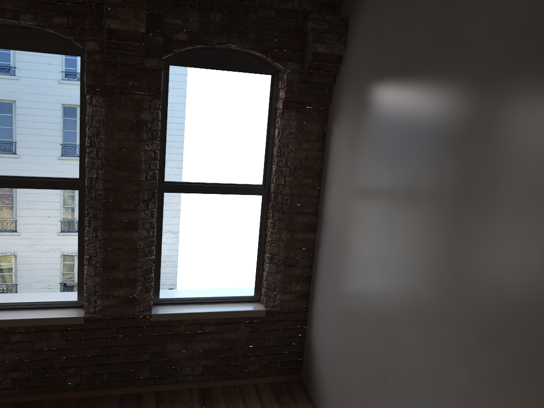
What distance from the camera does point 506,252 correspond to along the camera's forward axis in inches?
75.8

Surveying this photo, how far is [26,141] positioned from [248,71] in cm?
177

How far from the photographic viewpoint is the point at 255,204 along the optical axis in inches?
159

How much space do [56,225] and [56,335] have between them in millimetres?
852

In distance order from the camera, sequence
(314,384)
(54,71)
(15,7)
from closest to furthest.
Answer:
(15,7)
(54,71)
(314,384)

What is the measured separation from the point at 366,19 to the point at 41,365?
3.56 metres

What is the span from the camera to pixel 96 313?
3715mm

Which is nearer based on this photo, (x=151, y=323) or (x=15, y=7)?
(x=15, y=7)

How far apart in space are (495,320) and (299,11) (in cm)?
259

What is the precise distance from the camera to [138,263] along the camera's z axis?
371 cm

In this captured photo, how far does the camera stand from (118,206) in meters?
3.58

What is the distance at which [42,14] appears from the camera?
3.18 m

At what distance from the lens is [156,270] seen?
12.8ft

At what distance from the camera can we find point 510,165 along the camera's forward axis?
1915mm

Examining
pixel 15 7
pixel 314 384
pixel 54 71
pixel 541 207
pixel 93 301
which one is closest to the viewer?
pixel 541 207

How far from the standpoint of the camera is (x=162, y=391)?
3.93 meters

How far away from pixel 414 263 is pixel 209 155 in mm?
1954

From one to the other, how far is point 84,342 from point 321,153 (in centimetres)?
242

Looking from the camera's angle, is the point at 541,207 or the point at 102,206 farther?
the point at 102,206

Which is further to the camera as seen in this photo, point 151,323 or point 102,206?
point 151,323

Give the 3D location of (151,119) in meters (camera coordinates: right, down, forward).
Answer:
(-0.91, -0.47, 3.56)

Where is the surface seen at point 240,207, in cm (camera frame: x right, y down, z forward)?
(-27, 22, 401)

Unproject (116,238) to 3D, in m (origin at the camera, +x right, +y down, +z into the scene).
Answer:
(-1.20, 0.43, 3.62)
